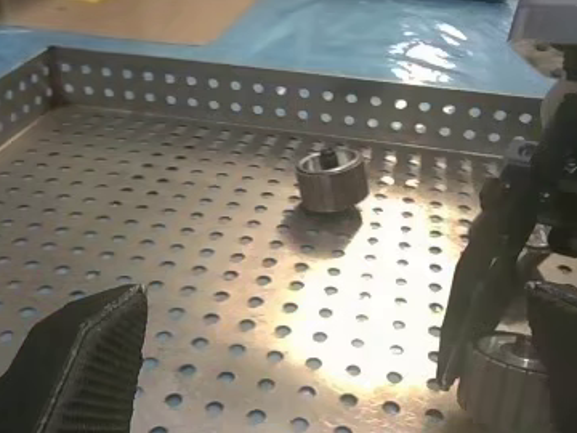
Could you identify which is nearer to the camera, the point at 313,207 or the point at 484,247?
the point at 484,247

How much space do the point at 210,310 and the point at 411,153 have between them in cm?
18.1

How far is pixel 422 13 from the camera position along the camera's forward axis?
2.152ft

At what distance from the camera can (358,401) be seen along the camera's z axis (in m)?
0.217

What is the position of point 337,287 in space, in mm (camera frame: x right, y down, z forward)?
(21, 31, 272)

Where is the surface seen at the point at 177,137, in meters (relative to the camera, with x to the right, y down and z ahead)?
(-0.069, -0.049, 0.393)

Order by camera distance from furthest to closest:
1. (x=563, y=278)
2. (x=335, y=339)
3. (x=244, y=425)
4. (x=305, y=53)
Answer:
1. (x=305, y=53)
2. (x=563, y=278)
3. (x=335, y=339)
4. (x=244, y=425)

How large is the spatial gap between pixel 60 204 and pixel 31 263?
0.162ft

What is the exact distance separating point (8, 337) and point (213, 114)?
21.4cm

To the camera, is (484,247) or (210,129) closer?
(484,247)

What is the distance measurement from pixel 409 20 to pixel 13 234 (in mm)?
461

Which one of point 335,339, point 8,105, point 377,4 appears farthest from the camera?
point 377,4

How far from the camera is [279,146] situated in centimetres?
38.4

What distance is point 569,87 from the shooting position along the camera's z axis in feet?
0.679

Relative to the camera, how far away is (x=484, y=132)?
38.5 centimetres

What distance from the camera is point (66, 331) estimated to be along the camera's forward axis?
0.079m

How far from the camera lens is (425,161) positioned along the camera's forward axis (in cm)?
37.4

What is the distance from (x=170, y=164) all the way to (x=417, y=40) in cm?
30.3

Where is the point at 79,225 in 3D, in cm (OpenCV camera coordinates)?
(-10.3, 0.5, 30.8)

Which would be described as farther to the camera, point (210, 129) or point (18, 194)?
point (210, 129)

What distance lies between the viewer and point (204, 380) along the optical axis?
22.4cm

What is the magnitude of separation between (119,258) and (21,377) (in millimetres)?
221

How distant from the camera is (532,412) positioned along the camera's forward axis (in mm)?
193
